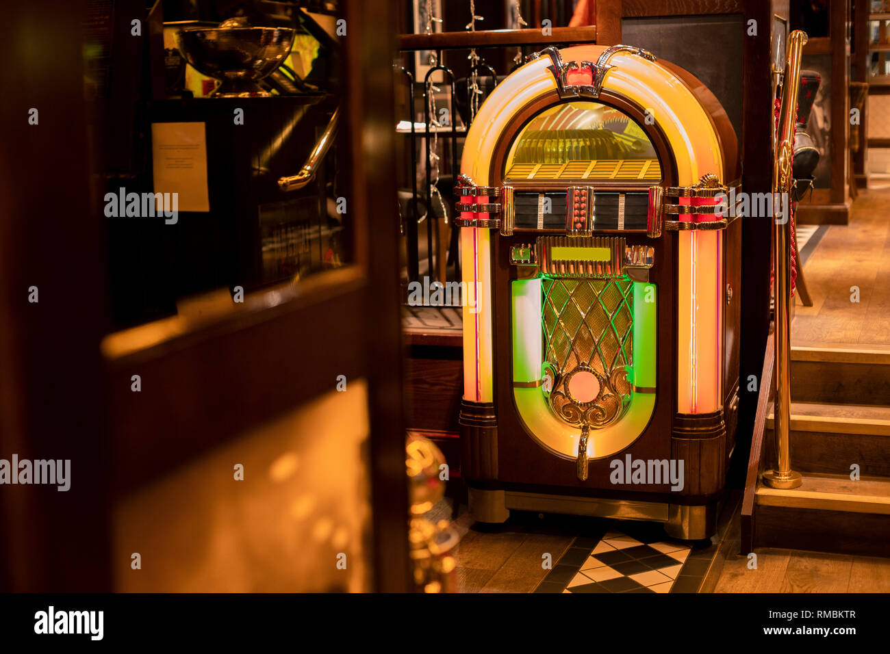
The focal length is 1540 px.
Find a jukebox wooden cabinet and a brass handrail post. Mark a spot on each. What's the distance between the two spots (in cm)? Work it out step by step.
Jukebox wooden cabinet: pixel (602, 291), depth ≈ 483.7 cm
Brass handrail post: pixel (786, 264), depth ≈ 480.1 cm
Offset in the image plane ≈ 57.6 cm
Depth offset = 483.7 − 480.1 = 3.6 cm
Total distance = √(offset in the image plane² + depth offset²) = √(57.6² + 3.6²) = 57.7 cm
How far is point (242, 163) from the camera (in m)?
2.44
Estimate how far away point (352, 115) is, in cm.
219.9
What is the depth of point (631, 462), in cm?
483.1
